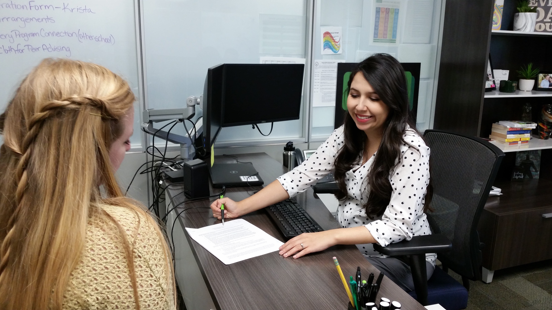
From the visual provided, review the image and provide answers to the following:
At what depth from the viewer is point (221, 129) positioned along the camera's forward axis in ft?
7.40

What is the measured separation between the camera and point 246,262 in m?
1.16

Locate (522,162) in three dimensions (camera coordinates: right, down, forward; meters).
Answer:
(1.80, 0.06, 2.95)

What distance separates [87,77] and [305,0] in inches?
81.1

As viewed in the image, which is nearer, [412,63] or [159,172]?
[159,172]

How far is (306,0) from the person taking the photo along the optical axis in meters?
2.57

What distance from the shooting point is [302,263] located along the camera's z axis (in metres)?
1.16

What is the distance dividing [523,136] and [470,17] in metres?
0.88

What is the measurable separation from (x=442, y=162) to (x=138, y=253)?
1.31 meters

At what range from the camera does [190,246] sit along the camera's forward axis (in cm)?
127

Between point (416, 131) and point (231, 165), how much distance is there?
40.3 inches

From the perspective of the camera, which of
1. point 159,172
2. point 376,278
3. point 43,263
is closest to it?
point 43,263

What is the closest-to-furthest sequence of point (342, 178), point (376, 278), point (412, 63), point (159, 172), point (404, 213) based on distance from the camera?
point (376, 278), point (404, 213), point (342, 178), point (159, 172), point (412, 63)

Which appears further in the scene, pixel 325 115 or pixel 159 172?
pixel 325 115

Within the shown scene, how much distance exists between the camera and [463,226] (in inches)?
59.7

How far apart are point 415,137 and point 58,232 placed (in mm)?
1180

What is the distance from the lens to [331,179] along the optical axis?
6.81 ft

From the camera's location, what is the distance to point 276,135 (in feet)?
8.88

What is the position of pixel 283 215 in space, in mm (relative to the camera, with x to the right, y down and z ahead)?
(26, 220, 1467)

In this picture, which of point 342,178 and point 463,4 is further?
point 463,4

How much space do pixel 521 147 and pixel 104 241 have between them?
2744 mm

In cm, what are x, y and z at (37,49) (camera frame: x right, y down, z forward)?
(-122, -54, 208)

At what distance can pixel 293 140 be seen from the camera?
9.00 feet
